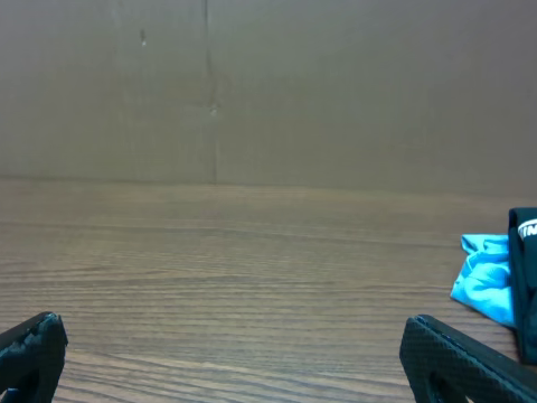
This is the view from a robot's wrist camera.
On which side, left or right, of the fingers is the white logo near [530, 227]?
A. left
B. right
B
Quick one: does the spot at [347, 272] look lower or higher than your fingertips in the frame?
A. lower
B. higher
B
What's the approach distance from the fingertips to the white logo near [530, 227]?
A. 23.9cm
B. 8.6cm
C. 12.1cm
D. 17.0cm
A
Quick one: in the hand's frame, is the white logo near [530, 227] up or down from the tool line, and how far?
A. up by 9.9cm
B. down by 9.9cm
B
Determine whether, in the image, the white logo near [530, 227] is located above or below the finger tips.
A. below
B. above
B
